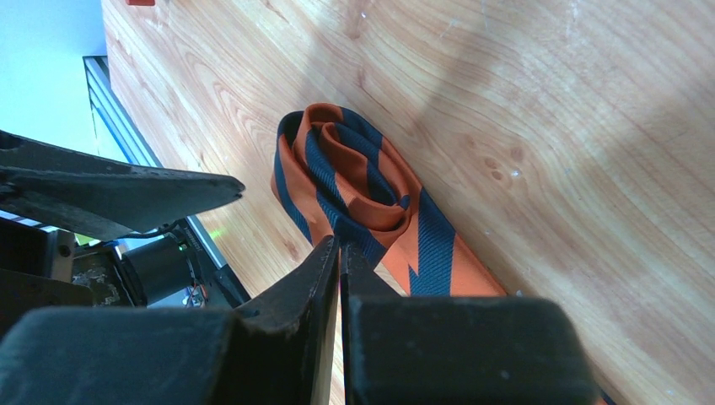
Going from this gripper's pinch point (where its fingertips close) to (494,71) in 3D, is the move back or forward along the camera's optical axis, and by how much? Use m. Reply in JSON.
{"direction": "back", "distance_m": 0.023}

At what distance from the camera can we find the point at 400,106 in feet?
0.521

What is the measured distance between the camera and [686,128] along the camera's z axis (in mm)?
96

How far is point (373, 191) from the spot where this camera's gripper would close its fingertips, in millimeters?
28

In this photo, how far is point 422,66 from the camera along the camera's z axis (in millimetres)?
145

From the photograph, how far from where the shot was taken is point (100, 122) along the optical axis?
1.763 ft

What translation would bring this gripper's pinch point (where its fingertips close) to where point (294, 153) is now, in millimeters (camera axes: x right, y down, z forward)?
(-20, -38, 9)

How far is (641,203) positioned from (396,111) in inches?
3.74

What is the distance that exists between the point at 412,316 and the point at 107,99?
1.899 feet

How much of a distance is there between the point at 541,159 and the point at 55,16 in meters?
0.561

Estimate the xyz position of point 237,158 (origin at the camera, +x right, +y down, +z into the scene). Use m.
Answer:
(-0.090, -0.032, 0.278)

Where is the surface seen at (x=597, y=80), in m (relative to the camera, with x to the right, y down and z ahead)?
(0.072, -0.036, 0.106)

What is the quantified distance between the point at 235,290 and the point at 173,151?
15.7 cm

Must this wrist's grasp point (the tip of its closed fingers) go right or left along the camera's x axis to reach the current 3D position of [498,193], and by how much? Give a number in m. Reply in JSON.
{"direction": "right", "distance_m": 0.062}

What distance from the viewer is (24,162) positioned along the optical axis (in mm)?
123

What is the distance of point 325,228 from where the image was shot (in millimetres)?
154

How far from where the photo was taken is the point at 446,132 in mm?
147

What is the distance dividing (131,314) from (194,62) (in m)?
0.289

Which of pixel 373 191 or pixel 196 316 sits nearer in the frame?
pixel 196 316

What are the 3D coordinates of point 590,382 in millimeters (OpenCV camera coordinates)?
(20, 15, 30)

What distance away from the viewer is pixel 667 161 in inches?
3.99

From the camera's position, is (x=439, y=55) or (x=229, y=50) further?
(x=229, y=50)

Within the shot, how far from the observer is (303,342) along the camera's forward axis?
2.62 inches

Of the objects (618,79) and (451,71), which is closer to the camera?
(618,79)

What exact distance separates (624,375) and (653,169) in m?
0.077

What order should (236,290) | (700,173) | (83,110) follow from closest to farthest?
(700,173), (236,290), (83,110)

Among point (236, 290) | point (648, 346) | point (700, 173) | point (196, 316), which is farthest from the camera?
point (236, 290)
